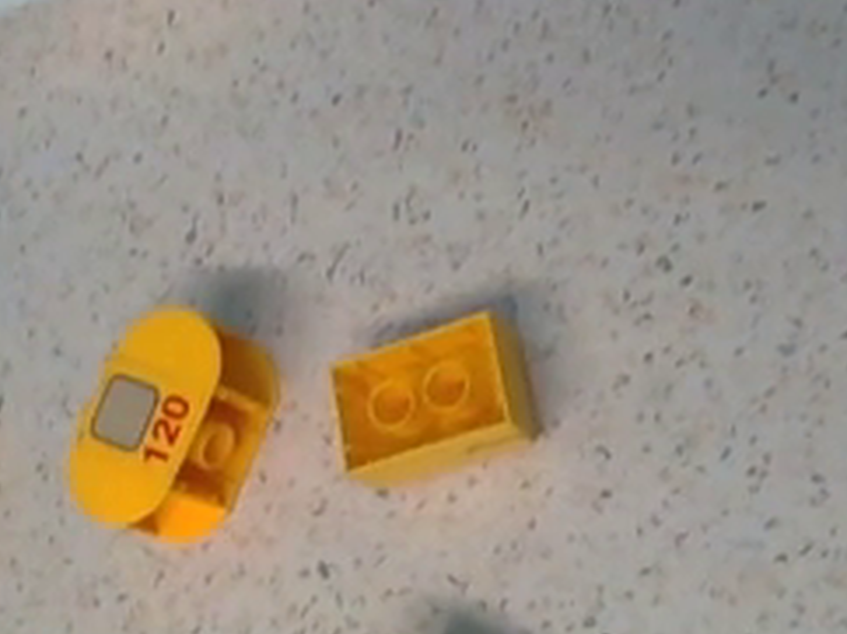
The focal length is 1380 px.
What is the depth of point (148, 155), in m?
0.45
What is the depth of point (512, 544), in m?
0.35
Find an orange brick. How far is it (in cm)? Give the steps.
Location: (432, 394)
Edges: (336, 434), (525, 368)
Size in the image = sqrt((525 - 336)^2 + (434 - 368)^2) = 200 px
Actual size ≈ 5.2 cm
Depth = focal length * actual size / size in the image = 1380 * 5.2 / 200 = 35.9 cm
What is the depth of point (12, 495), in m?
0.43
